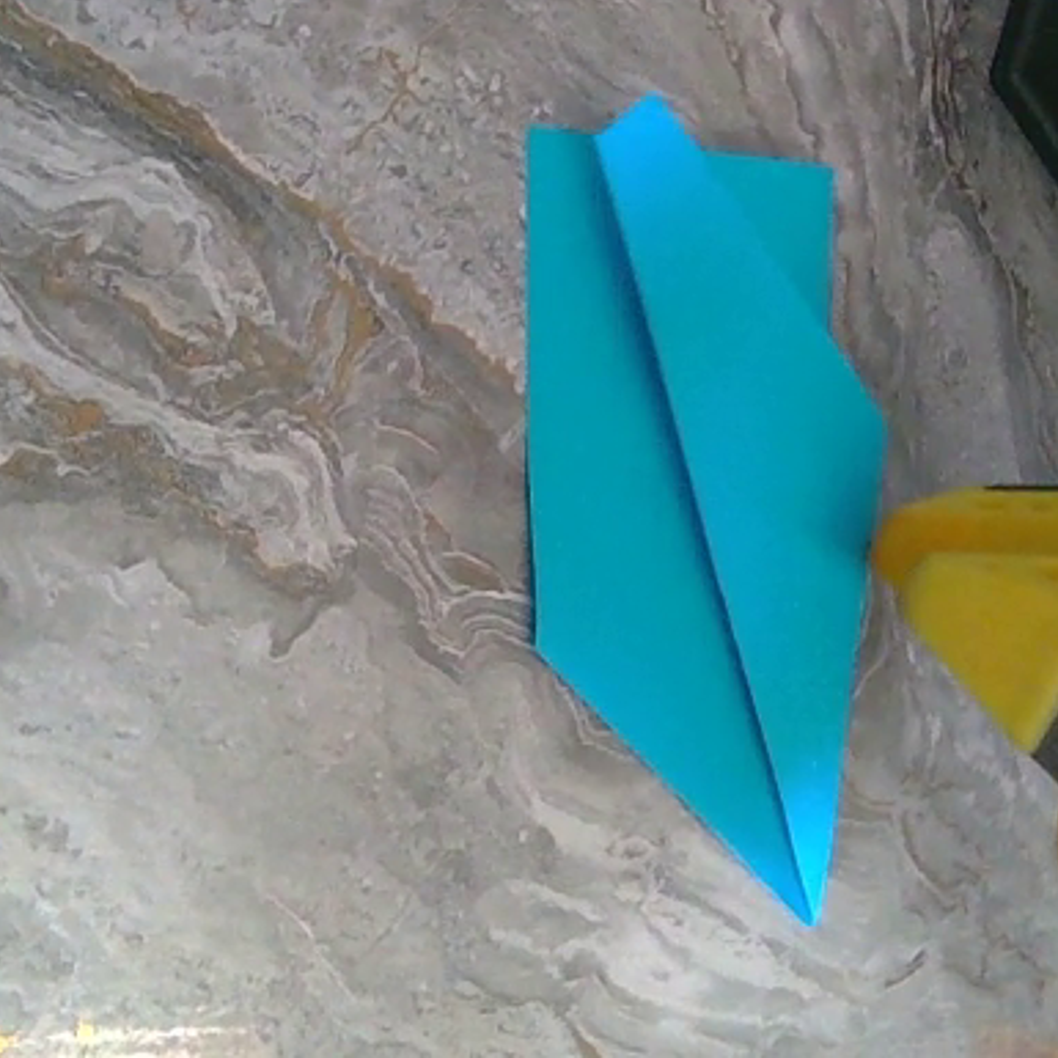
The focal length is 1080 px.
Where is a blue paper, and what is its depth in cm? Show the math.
Pixel: (702, 424)
Opposite edges: (704, 155), (704, 820)
Size in the image = 820 - 155 = 665 px
Actual size ~ 15.2 cm
Depth = focal length * actual size / size in the image = 1080 * 15.2 / 665 = 24.7 cm
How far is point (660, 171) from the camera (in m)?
0.225
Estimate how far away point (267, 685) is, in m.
0.179
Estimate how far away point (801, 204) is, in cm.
26.1
